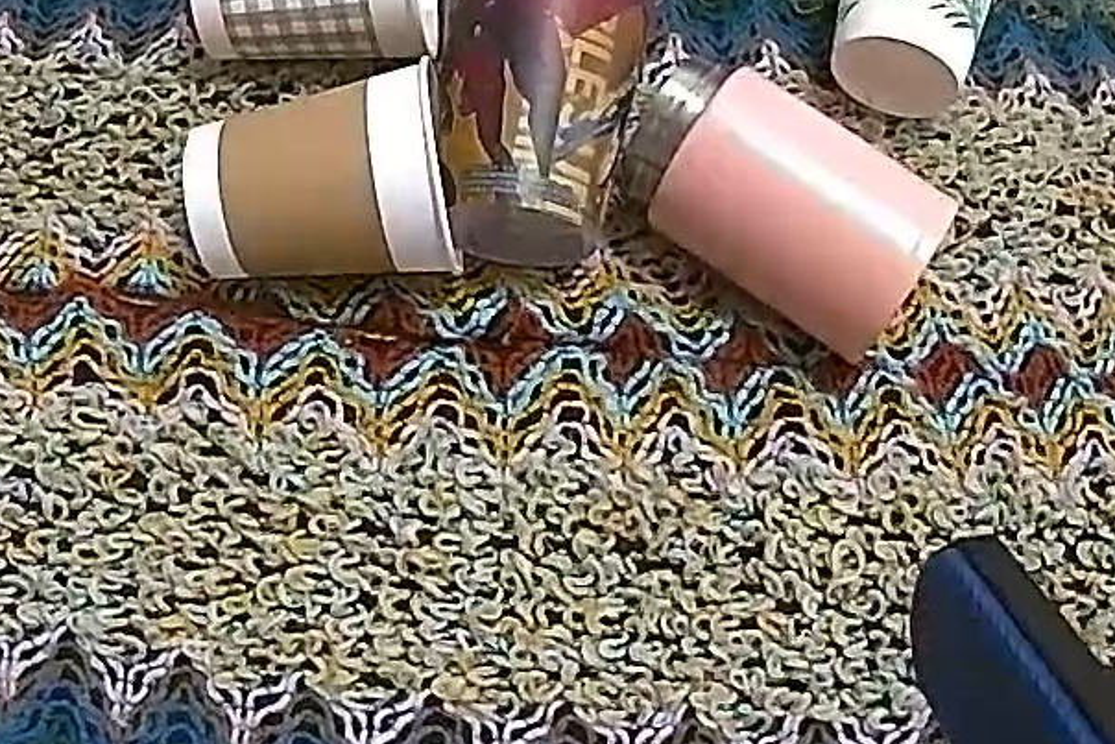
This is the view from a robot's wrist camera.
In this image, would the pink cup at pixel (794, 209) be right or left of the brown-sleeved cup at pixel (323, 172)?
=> right
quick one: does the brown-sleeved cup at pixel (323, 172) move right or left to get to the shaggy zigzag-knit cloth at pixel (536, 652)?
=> right
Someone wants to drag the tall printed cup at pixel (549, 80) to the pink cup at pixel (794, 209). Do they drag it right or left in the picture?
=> right
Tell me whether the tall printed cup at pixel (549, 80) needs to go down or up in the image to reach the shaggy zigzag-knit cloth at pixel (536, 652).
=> down
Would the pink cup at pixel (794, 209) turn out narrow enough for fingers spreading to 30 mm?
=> no
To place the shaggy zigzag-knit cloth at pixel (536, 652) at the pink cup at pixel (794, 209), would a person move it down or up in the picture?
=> up
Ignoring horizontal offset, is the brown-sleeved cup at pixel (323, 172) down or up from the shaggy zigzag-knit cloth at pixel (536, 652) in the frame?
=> up
